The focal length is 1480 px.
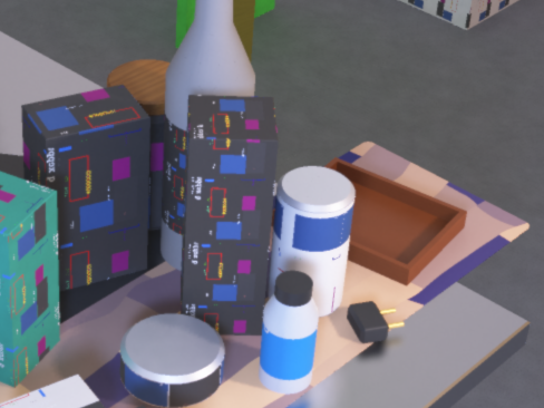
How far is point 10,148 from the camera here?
147.7 centimetres

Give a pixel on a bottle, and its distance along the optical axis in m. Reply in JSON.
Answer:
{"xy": [289, 334], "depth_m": 1.176}

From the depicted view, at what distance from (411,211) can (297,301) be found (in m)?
0.30

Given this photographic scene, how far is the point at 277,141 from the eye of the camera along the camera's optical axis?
115.4 cm

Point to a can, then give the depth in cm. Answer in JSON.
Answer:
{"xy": [172, 360], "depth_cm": 118.4}

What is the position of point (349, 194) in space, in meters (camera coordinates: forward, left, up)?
(1.238, -0.065, 0.008)

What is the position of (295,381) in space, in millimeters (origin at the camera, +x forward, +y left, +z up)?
(1207, -20, -145)

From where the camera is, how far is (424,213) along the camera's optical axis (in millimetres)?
1429

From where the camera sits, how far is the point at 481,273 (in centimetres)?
275.2

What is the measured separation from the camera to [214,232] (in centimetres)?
120.2

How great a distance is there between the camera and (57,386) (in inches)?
43.72

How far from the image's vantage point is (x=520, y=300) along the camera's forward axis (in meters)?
2.69

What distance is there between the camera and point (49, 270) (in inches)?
46.74

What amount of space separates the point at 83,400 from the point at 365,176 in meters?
0.46
